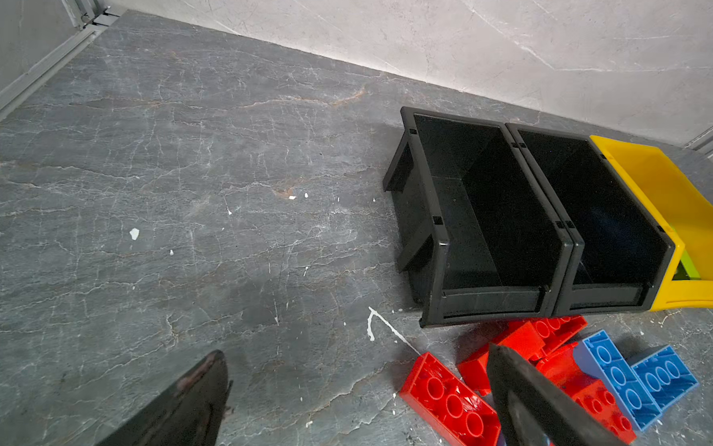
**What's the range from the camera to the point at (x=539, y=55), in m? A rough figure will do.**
0.46 metres

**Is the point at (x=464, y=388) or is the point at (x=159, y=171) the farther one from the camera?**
the point at (x=159, y=171)

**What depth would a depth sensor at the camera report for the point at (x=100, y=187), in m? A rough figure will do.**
0.24 metres

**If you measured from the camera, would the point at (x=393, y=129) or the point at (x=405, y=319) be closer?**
the point at (x=405, y=319)

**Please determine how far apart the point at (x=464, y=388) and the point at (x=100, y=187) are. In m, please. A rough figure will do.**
0.34 metres

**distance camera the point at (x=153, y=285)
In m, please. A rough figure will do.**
0.21 metres

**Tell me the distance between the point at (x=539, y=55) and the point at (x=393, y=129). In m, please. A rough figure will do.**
0.32 metres

